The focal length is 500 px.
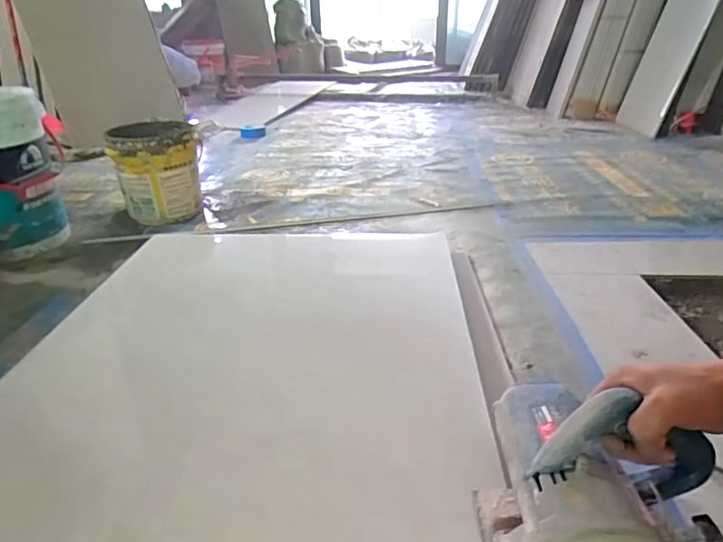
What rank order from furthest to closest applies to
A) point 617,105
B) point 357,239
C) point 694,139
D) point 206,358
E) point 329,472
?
point 617,105
point 694,139
point 357,239
point 206,358
point 329,472

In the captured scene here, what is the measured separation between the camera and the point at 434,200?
150.5cm

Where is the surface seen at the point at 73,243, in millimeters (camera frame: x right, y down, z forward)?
(-730, -70, 1262)

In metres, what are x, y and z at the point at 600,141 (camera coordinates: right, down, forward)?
(1.035, -0.563, 2.179)

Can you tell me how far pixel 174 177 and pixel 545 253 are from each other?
0.98 metres

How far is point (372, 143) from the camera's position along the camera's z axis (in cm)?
215.9

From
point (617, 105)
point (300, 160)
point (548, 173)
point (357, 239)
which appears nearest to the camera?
point (357, 239)

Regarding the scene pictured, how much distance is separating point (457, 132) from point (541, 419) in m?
1.89

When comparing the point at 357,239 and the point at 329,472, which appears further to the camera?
the point at 357,239

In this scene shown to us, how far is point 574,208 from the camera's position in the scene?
1456 mm

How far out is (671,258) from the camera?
1186mm

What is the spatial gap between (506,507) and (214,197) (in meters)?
1.31

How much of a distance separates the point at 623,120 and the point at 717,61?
56.6 cm

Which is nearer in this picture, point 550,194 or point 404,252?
point 404,252

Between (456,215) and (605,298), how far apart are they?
0.49m

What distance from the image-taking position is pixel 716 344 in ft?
3.10

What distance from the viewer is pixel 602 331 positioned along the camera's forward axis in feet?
2.99

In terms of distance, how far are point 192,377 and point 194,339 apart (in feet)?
0.25

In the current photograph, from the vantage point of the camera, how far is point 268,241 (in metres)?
1.10

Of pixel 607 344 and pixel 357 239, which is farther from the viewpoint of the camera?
pixel 357 239

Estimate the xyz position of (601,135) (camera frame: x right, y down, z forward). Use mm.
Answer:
(1084, -612, 2267)

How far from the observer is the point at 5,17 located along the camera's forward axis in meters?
1.94

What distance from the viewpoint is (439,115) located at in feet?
8.90
